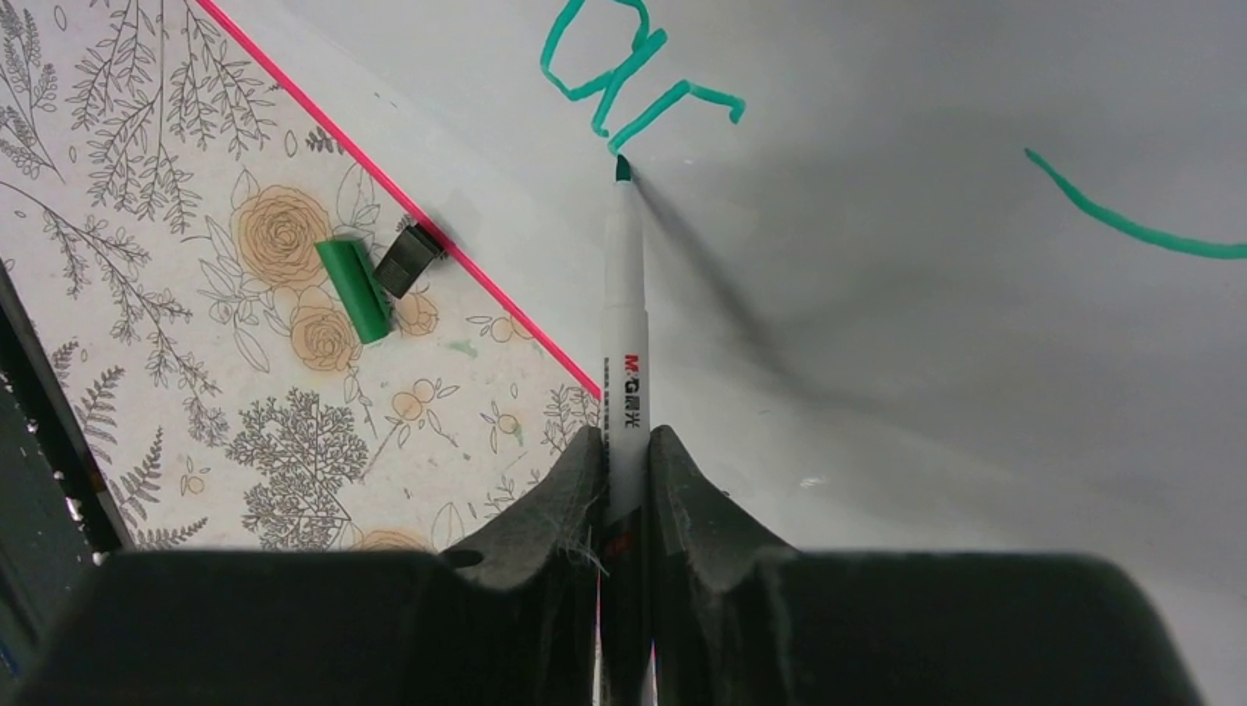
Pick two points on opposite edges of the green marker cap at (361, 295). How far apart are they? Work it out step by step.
True span ~ 4.0 cm
Edges: (336, 239), (381, 337)
Span in pixels = sqrt((381 - 336)**2 + (337 - 239)**2) = 108 px
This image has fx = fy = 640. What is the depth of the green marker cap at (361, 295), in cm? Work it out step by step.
Depth = focal length * true span / span in pixels = 640 * 4.0 / 108 = 23.7 cm
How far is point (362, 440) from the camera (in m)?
0.27
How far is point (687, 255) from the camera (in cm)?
24.1
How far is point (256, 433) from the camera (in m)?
0.27
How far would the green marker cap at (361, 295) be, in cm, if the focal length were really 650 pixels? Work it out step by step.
Depth = focal length * true span / span in pixels = 650 * 4.0 / 108 = 24.1 cm
